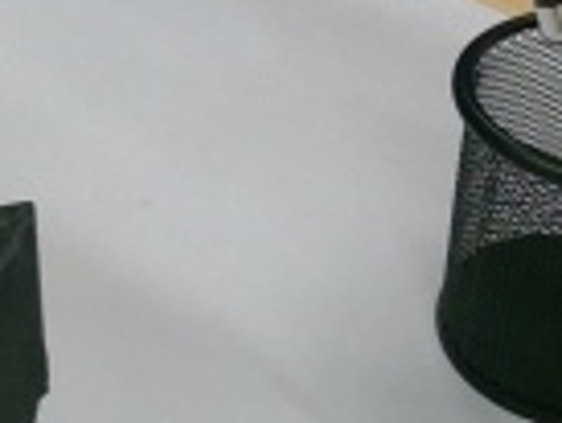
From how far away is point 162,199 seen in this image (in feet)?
1.191

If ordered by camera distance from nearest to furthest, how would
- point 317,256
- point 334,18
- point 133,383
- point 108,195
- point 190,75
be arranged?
1. point 133,383
2. point 317,256
3. point 108,195
4. point 190,75
5. point 334,18

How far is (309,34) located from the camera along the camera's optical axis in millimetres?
458

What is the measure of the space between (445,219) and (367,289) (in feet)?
0.161

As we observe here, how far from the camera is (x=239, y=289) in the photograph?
1.061ft

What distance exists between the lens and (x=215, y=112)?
16.05 inches

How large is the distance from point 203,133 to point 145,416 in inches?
6.00

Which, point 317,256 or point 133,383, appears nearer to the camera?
point 133,383

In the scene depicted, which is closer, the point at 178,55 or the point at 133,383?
the point at 133,383

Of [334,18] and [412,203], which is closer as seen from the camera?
[412,203]

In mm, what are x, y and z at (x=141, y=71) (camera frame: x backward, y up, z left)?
(-437, 69, 69)

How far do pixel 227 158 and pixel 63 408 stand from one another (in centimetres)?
13.8

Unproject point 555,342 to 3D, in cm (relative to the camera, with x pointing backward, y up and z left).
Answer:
(-25.6, -3.7, -7.8)

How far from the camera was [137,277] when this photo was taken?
329 mm

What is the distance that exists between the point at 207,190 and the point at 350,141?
6.8 centimetres

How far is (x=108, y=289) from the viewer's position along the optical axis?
1.066 ft

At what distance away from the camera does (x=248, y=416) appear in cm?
28.1

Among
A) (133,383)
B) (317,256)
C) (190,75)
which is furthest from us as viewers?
(190,75)

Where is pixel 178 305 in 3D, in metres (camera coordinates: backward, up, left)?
(-0.318, -0.034, 0.037)

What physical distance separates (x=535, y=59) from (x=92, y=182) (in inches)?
7.38

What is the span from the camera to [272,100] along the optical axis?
414 millimetres

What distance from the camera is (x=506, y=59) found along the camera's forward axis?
10.61 inches

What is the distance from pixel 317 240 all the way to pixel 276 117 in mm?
83
